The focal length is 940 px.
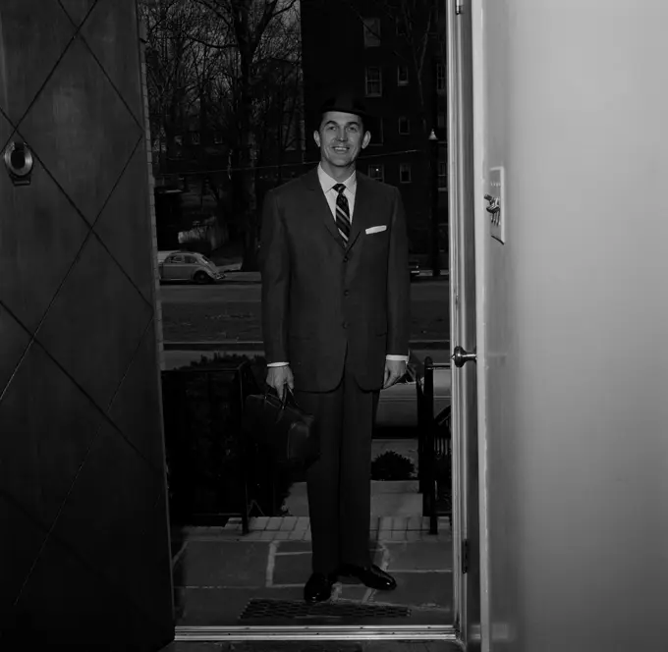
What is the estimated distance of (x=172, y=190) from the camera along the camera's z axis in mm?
16938

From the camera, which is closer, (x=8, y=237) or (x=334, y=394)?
(x=8, y=237)

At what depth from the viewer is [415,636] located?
3.74 meters

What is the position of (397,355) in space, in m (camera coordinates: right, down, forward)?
(0.28, 0.13, 4.10)

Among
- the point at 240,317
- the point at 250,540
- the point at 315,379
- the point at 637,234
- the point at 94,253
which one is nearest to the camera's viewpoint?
the point at 637,234

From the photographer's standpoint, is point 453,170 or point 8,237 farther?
point 453,170

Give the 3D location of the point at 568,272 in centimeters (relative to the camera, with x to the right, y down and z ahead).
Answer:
(45, -10, 183)

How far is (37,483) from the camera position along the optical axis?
2.93 m

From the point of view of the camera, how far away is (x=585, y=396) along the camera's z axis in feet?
6.04

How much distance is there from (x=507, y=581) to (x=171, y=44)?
32.8 feet

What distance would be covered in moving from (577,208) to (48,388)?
1.83 meters

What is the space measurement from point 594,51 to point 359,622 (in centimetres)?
281

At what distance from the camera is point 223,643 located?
3.72 metres

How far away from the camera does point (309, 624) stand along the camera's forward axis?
154 inches

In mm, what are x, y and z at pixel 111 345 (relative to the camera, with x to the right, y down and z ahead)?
(-753, 65, 3197)

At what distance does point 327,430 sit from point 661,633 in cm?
241

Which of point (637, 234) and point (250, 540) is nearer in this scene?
point (637, 234)

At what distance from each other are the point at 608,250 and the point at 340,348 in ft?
7.64

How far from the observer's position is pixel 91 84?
308 centimetres

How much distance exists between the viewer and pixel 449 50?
3.34 meters

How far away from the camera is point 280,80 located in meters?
14.0

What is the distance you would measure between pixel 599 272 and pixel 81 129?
6.20ft

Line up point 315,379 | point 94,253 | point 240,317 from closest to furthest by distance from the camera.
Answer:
point 94,253, point 315,379, point 240,317
